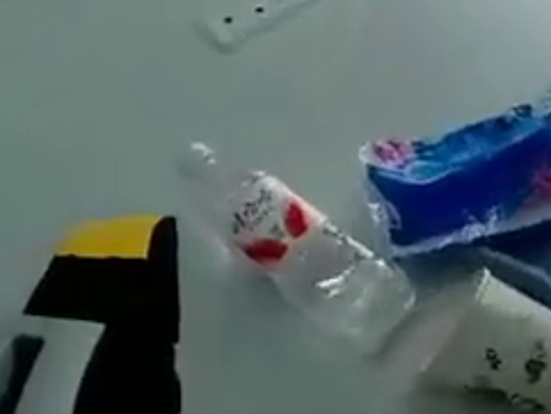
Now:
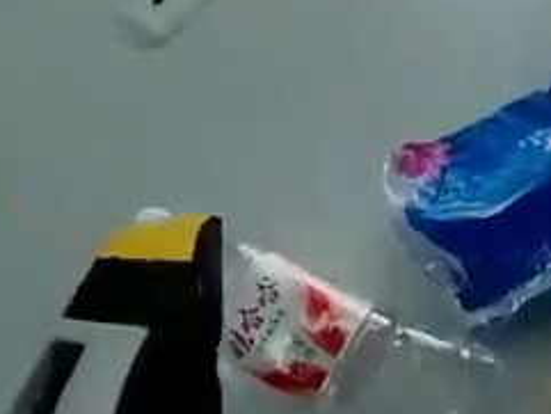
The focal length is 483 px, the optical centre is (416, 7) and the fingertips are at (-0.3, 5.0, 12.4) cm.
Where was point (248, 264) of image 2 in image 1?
[257, 180]
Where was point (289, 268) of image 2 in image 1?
[282, 187]
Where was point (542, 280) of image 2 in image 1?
[455, 236]
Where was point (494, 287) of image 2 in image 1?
[419, 232]
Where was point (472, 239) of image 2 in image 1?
[408, 197]
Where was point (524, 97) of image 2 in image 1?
[480, 122]
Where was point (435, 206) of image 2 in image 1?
[389, 169]
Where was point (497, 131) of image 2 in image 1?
[454, 141]
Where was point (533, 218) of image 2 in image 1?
[456, 193]
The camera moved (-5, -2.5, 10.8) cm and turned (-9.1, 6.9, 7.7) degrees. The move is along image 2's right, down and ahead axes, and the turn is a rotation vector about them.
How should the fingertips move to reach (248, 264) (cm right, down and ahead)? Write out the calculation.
Same point in image 1: (257, 180)
Lens distortion: too large to triangulate
Depth by eye ~ 16.1 cm
Right of the camera ~ -6.6 cm
Down from the camera ~ 10.0 cm
Offset = (right, down, depth) - fingertips = (-6.6, 10.0, 16.1) - (-0.3, 5.0, 12.4) = (-6.3, 5.0, 3.7) cm
Between the fingers? no
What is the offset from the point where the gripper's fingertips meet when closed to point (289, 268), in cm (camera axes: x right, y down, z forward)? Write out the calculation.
Same point in image 1: (282, 187)
Lens distortion: too large to triangulate
Depth by eye ~ 16.4 cm
Right of the camera ~ -4.9 cm
Down from the camera ~ 10.2 cm
Offset = (right, down, depth) - fingertips = (-4.9, 10.2, 16.4) - (-0.3, 5.0, 12.4) = (-4.6, 5.2, 4.0) cm
Between the fingers? no
